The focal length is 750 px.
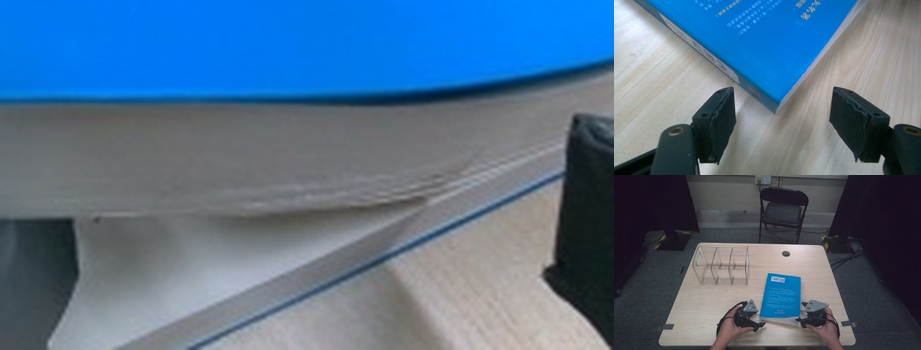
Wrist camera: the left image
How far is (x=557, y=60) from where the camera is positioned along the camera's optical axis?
0.098 metres

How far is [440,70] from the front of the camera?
8.9 cm

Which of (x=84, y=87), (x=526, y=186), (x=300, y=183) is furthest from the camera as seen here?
(x=526, y=186)

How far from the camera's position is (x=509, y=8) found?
111 mm

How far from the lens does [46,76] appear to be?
0.208 feet

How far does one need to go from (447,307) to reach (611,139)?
5.6 centimetres

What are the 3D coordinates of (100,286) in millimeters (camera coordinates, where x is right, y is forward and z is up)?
(-32, 116, -17)

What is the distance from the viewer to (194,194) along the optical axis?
0.271 feet

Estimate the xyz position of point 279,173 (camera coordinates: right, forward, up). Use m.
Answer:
(-0.003, 0.085, 0.000)

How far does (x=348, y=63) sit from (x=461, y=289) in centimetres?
7.2

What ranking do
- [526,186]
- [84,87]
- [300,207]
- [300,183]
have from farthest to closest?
[526,186] → [300,207] → [300,183] → [84,87]

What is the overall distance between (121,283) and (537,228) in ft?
0.260

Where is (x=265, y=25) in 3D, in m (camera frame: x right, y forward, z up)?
(-0.004, 0.078, 0.016)

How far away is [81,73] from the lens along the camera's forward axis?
65mm

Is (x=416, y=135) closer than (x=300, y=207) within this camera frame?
Yes

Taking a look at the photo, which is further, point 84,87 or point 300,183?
point 300,183

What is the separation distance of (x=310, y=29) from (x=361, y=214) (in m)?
0.045

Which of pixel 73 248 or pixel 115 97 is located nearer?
pixel 115 97

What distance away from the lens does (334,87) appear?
76 mm

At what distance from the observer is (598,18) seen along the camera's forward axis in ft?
0.381

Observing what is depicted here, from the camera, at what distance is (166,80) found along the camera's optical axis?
6.8 centimetres

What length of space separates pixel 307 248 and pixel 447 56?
0.043 metres

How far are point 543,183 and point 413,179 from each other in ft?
0.142
